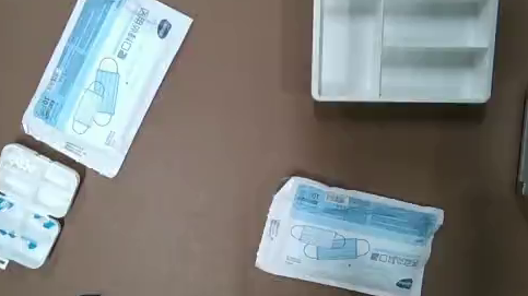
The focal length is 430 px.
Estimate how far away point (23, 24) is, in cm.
57.3
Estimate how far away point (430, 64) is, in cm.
58.0
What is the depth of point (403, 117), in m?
0.59
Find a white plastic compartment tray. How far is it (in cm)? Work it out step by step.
Position in the image: (405, 45)
Endpoints: (313, 43), (493, 46)
Size in pixels = √((493 − 313)² + (46 − 43)²) = 180 px
Real size ≈ 23.4 cm
Distance = focal length × real size / size in pixels = 430 × 23.4 / 180 = 55.9 cm
